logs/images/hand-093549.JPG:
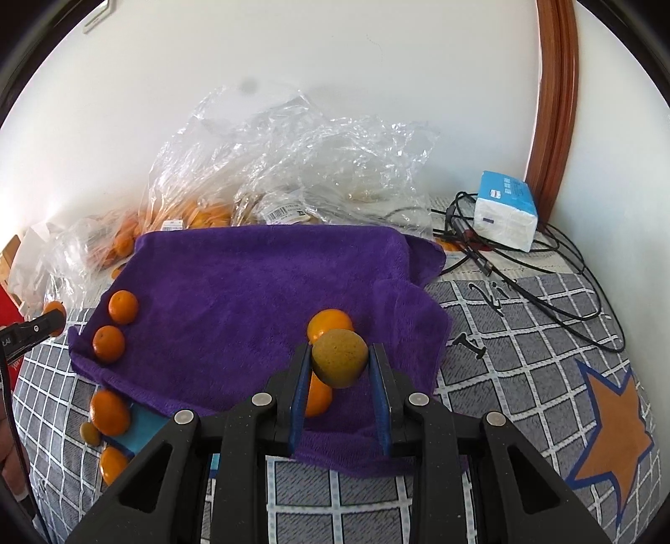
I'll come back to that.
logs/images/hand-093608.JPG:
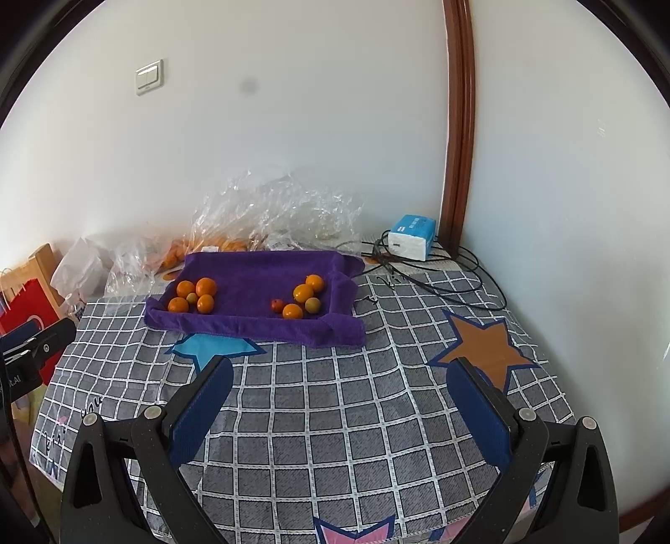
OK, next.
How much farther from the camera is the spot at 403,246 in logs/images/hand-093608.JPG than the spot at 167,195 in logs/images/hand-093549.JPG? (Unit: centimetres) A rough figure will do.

24 cm

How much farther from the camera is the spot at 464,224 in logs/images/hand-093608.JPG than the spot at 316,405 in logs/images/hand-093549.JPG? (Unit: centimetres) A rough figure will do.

50 cm

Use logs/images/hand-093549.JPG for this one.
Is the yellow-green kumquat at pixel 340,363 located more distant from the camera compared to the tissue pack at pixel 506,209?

nope

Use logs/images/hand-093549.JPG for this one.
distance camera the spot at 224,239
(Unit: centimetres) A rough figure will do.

approx. 28 cm

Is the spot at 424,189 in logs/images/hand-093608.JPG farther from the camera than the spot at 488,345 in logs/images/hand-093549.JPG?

yep

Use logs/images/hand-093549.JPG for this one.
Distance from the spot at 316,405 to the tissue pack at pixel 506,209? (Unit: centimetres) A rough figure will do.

approx. 30 cm

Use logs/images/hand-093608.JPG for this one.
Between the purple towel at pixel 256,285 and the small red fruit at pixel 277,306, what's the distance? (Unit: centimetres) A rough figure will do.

approx. 10 cm

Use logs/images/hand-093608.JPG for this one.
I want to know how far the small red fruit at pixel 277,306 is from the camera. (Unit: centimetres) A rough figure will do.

approx. 42 cm

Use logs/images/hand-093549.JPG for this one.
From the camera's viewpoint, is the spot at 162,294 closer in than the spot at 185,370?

nope

